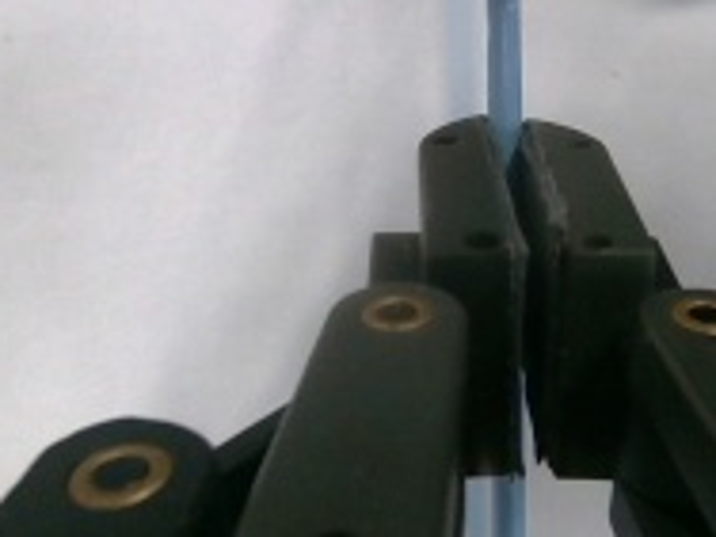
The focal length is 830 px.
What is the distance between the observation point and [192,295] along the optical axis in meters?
0.20

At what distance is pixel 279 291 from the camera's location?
0.21 m

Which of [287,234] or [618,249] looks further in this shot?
[287,234]

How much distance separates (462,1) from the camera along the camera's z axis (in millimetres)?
275

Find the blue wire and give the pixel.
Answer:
(508, 9)

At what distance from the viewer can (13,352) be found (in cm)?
17.9

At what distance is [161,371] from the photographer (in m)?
0.19

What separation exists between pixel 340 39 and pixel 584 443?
18.2 cm

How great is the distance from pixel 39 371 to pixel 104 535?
0.13 metres

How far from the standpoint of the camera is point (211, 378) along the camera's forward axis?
0.20 m

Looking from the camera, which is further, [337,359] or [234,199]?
[234,199]

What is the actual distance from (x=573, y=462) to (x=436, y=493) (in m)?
0.04

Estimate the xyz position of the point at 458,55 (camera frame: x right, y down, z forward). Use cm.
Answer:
(3.3, -6.9, 26.6)

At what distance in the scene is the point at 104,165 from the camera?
201 mm

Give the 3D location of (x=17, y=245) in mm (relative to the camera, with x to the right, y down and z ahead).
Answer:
(-72, -5, 186)

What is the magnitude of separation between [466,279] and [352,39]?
17.5 cm

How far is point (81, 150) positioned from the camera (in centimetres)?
20.0

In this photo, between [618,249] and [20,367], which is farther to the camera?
[20,367]
